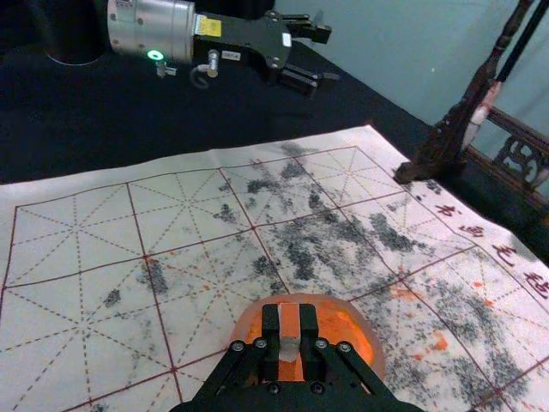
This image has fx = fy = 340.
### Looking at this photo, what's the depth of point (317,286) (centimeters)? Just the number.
28.1

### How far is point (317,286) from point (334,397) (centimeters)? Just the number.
18.7

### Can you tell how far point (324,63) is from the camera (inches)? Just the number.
27.7

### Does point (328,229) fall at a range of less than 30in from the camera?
Yes

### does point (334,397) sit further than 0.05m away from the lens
Yes

